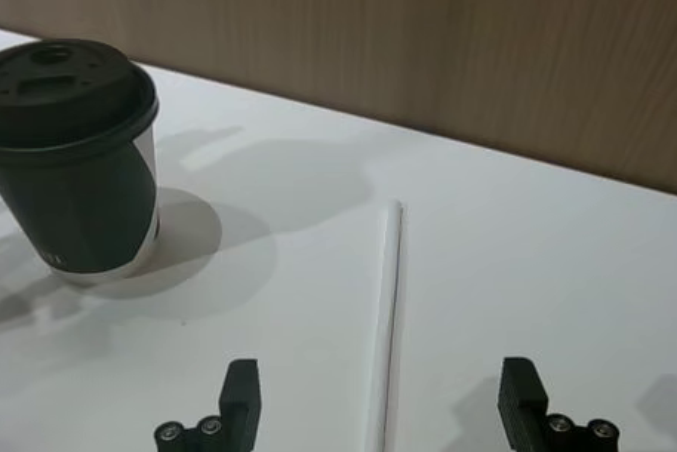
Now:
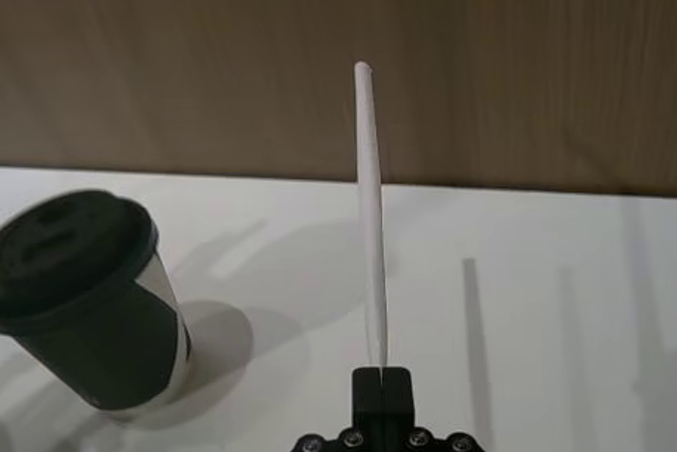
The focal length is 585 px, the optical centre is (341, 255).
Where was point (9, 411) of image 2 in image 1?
out of view
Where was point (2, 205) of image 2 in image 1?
out of view
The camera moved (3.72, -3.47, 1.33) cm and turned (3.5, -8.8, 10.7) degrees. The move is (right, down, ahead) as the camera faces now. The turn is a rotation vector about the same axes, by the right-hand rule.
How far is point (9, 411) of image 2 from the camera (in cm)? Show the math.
Same point in image 1: out of view, so can't triangulate
Depth ≈ 35.9 cm
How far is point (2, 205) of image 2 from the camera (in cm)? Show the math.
Same point in image 1: out of view, so can't triangulate
Depth ≈ 56.7 cm
